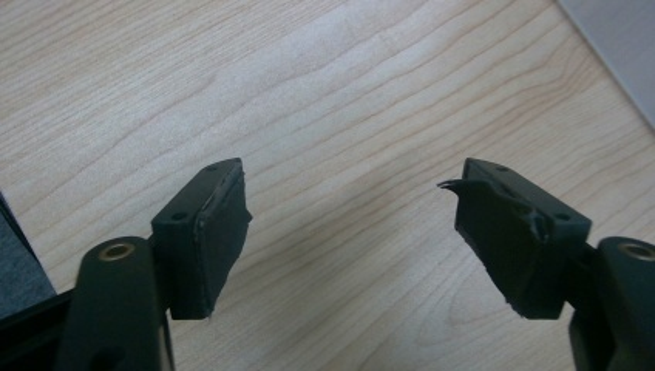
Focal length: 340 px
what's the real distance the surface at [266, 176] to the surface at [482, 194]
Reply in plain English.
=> About 0.077 metres.
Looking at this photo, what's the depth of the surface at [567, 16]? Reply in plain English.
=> Maybe 0.147 metres.
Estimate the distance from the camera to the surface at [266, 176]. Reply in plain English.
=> Looks like 0.131 metres.
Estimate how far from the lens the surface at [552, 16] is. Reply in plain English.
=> Maybe 0.147 metres.
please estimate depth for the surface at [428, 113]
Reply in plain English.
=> Somewhere near 0.138 metres.
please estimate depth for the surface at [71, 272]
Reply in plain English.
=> I'd say 0.122 metres.
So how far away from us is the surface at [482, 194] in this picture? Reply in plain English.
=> I'd say 0.091 metres.
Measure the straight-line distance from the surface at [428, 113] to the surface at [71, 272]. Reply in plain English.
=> Somewhere around 0.150 metres.
